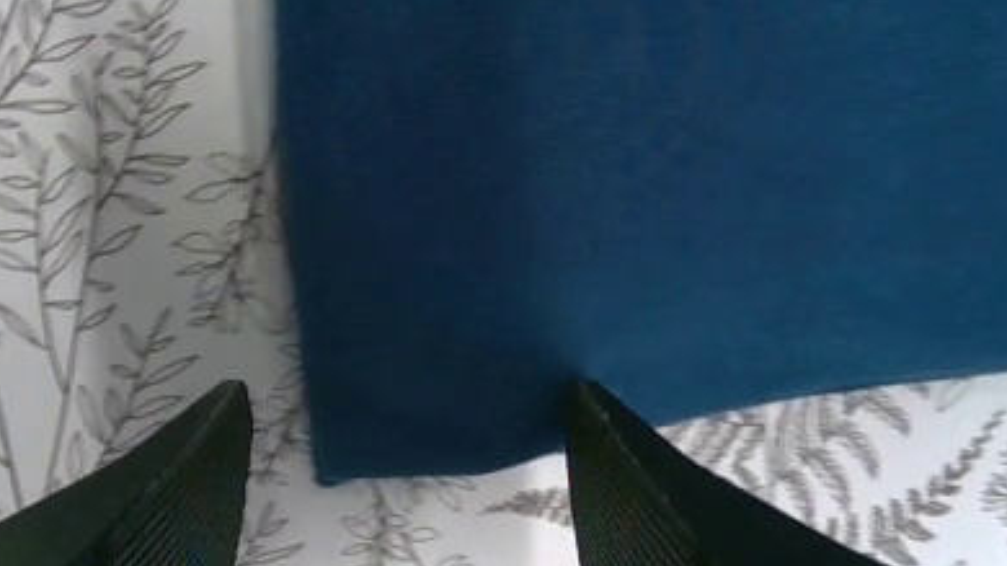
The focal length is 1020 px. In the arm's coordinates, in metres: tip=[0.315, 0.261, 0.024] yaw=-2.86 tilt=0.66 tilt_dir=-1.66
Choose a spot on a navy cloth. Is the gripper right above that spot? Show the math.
Navy cloth: at (755, 1)
Where the gripper would land: (393, 386)
Error right in the image ≈ 0.055 m
Error up in the image ≈ 0.057 m
Image right, in the arm's axes = (cos(yaw), sin(yaw)) = (cos(-2.86), sin(-2.86)) = (-0.961, -0.278)
Image up, in the arm's axes = (-sin(yaw), cos(yaw)) = (0.278, -0.961)
Move = error right × image right + error up × image up = 0.055 × (-0.961, -0.278) + 0.057 × (0.278, -0.961) = (-0.037, -0.070) m
New position = tip + move = (0.315, 0.261) + (-0.037, -0.070) = (0.278, 0.191) m
Distance to move = √((-0.037)² + (-0.070)²) = 0.079 m
Lined up (within 0.02 m)? 0.079 ≥ 0.02, so no
